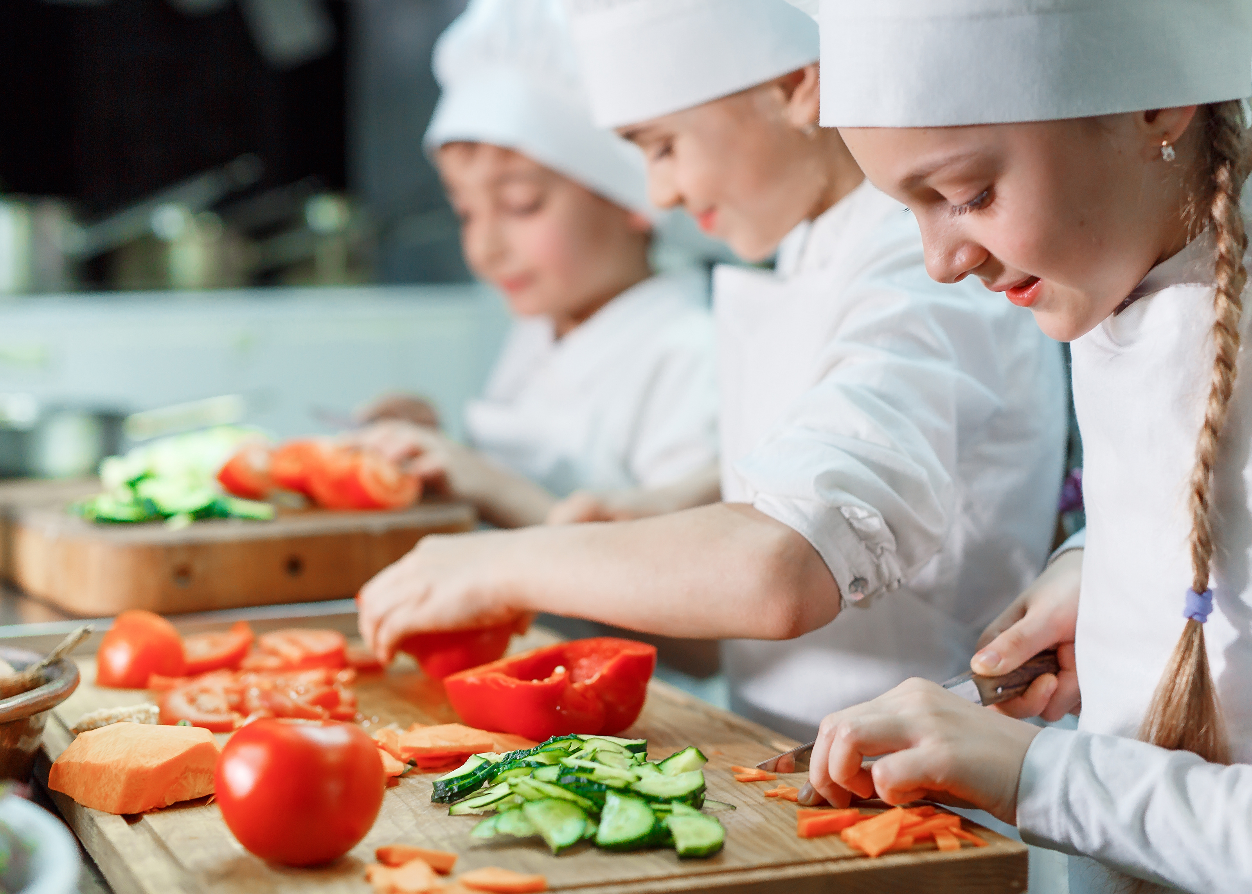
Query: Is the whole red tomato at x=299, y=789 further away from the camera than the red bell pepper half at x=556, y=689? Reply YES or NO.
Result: NO.
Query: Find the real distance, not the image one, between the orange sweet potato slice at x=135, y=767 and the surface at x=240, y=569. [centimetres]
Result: ~49.2 centimetres.
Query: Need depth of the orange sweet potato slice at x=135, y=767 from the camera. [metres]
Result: ~0.913 metres.
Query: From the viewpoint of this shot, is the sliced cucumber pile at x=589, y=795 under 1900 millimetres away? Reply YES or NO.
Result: YES.
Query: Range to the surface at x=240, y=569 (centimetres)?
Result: ~139.9 centimetres.
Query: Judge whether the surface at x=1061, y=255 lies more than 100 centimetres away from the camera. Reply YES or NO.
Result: NO.
